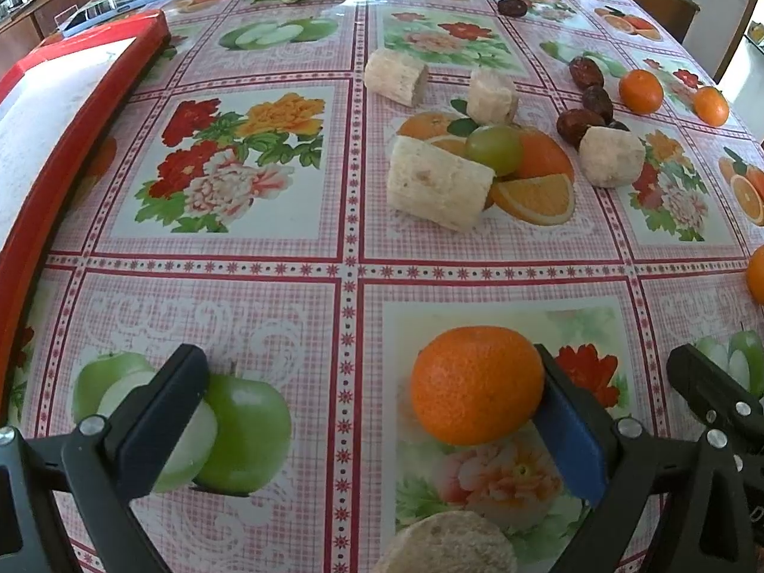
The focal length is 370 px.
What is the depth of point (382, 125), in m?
0.17
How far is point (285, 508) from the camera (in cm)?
8.6
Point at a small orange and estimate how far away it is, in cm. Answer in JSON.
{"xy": [642, 93], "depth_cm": 17.2}
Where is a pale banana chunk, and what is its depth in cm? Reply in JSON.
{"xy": [433, 184], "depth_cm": 12.0}
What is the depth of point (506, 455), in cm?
9.4
